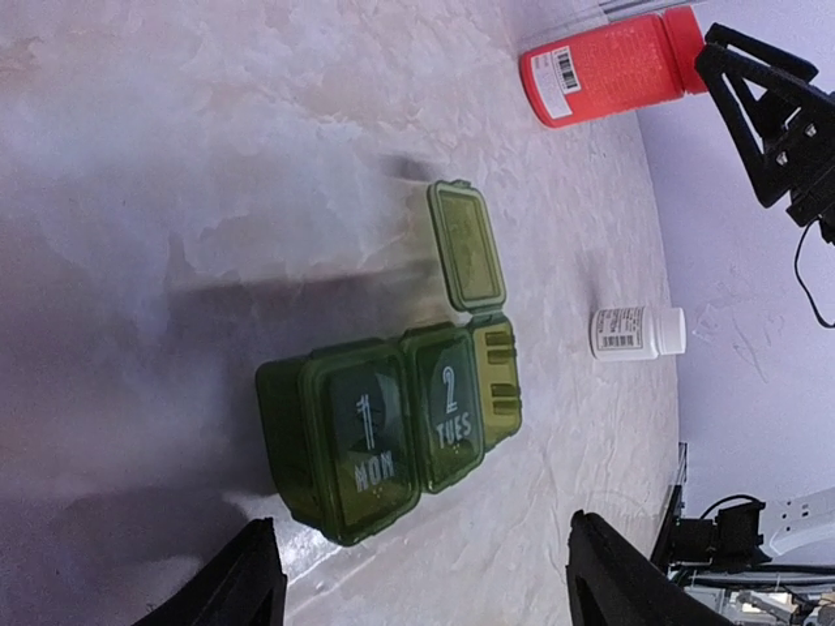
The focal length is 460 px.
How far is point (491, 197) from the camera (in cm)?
19.2
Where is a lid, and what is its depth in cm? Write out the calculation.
Location: (474, 240)
Endpoints: (453, 182), (480, 310)
Size in the image = sqrt((480 - 453)^2 + (310 - 182)^2) = 131 px
Physical size ≈ 4.0 cm
Depth = focal length * physical size / size in the image = 460 * 4.0 / 131 = 14.0 cm
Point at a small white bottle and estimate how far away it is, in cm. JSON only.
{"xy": [639, 333], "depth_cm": 25.8}
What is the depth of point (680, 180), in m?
0.614
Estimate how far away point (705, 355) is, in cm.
64.3
